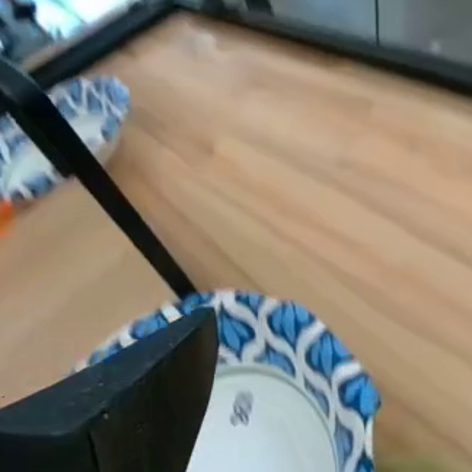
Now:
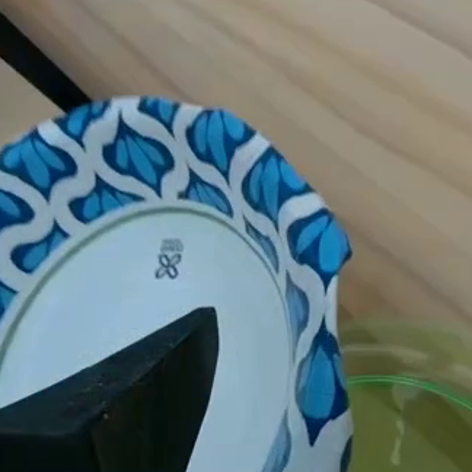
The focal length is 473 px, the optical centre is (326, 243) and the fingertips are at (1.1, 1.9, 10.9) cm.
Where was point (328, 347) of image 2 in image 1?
[367, 466]
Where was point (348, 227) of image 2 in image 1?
[379, 385]
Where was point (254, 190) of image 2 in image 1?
[314, 358]
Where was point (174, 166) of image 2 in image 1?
[254, 339]
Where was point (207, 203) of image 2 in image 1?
[275, 365]
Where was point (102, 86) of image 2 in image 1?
[205, 281]
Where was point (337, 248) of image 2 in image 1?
[372, 397]
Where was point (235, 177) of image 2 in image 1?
[300, 349]
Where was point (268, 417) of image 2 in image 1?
out of view
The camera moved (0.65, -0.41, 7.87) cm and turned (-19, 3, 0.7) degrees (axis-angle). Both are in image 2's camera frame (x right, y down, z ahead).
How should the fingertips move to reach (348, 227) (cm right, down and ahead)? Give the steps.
In image 1: (379, 385)
Lens distortion: small
With the camera's turn undone = (379, 385) rotated by (19, -3, -0.7) degrees = (353, 223)
Disparity in x = 353 − 348 = 5 px, too small to triangulate
Estimated depth ≈ 20.1 cm
Right of the camera = (x − centre x) × depth / focal length = (348 − 326) × 20.1 / 473 = 0.9 cm
Down from the camera = (y − centre y) × depth / focal length = (227 − 243) × 20.1 / 473 = -0.7 cm
From the fingertips = (right, down, depth) − fingertips = (0.9, -0.7, 20.1) − (1.1, 1.9, 10.9) = (-0.2, -2.6, 9.2) cm
Between the fingers? no
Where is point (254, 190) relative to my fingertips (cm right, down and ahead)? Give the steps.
In image 1: (314, 358)
Lens distortion: small
With the camera's turn undone = (314, 358) rotated by (19, -3, -0.7) degrees = (290, 199)
Disparity in x = 290 − 254 = 36 px
Pixels from centre = 290 − 326 = -36 px
Depth = (focal length × move right − pixels from centre × move ahead) / disparity = (473 × 0.65 − (-36) × 7.87) / 36 = (307.45 − (-283.32)) / 36 = 590.77 / 36 = 16.4 cm
Right of the camera = (x − centre x) × depth / focal length = (254 − 326) × 16.4 / 473 = -2.5 cm
Down from the camera = (y − centre y) × depth / focal length = (190 − 243) × 16.4 / 473 = -1.8 cm
From the fingertips = (right, down, depth) − fingertips = (-2.5, -1.8, 16.4) − (1.1, 1.9, 10.9) = (-3.6, -3.7, 5.5) cm
Between the fingers? no
